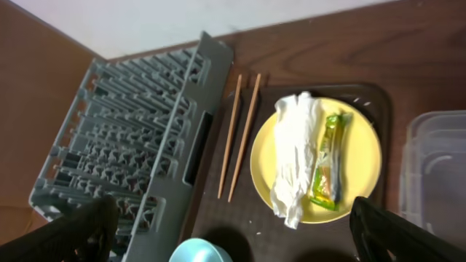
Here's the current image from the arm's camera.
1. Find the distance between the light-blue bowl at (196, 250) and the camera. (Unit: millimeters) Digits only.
378
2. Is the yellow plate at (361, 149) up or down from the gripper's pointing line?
down
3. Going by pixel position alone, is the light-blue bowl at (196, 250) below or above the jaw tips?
below
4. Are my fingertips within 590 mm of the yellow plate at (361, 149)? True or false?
true
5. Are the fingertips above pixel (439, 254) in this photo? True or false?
true
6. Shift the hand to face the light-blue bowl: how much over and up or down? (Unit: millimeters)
left by 56; down by 262
